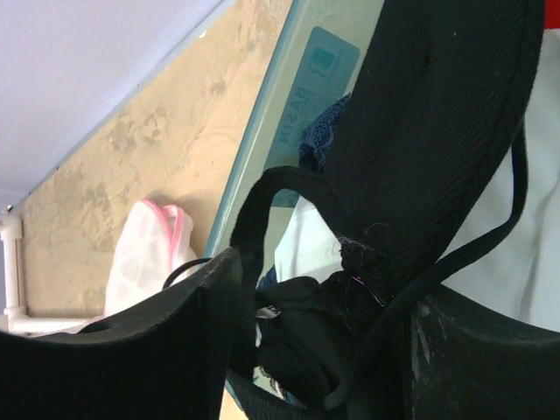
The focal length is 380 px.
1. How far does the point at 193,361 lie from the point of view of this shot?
10.2 centimetres
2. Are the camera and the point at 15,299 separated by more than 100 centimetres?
no
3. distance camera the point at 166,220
41.9 centimetres
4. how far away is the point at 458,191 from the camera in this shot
10.2 centimetres
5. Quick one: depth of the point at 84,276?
59.8 centimetres
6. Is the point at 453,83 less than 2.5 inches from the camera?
no
